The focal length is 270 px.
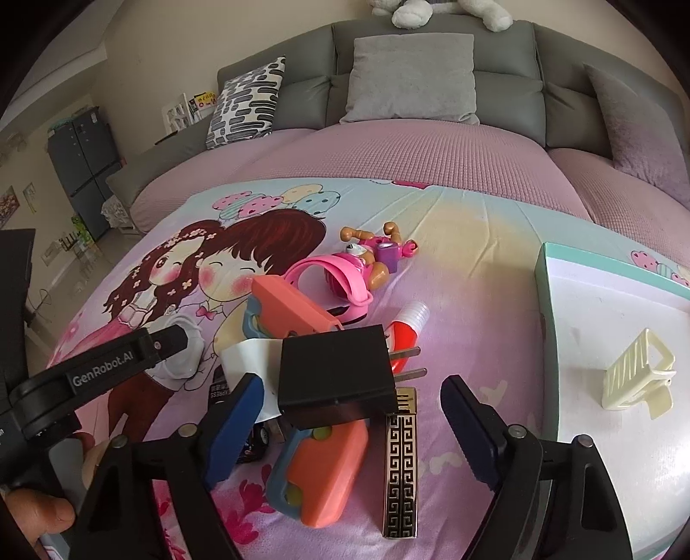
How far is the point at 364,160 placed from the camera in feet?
1.330

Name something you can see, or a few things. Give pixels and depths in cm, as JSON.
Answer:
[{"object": "black plug-in charger block", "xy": [335, 379], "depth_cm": 10.9}]

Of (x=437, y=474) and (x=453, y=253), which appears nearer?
(x=437, y=474)

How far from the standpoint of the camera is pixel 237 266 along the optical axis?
9.56 inches

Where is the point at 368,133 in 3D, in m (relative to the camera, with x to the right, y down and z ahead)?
(0.043, -0.395, 0.519)

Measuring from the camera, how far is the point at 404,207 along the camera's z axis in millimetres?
267

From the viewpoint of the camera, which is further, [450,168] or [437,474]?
[450,168]

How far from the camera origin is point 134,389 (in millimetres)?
169

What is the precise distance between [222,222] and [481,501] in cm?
38.7

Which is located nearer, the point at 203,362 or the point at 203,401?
the point at 203,401

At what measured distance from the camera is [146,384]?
6.75 inches

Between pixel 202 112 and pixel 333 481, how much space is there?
6.539 ft

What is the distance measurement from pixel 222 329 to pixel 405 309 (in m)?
0.148

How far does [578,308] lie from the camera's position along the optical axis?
0.486 feet

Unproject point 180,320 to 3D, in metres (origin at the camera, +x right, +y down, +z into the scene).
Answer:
(-0.145, 0.014, 0.195)

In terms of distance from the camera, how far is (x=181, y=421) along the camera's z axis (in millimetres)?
148

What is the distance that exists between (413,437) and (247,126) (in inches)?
42.90

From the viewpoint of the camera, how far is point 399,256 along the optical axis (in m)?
0.201
